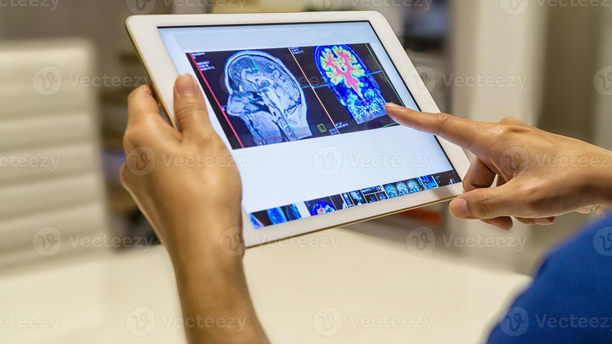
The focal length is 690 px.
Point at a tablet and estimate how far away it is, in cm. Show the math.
Pixel: (305, 114)
Edge pixels: (131, 16), (450, 197)
Size in the image = sqrt((450 - 131)^2 + (197 - 16)^2) = 367 px
Real size: about 26.5 cm
Distance from the camera = focal length * real size / size in the image = 690 * 26.5 / 367 = 49.8 cm
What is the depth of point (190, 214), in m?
0.406
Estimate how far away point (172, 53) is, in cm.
46.9
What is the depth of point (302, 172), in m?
0.479
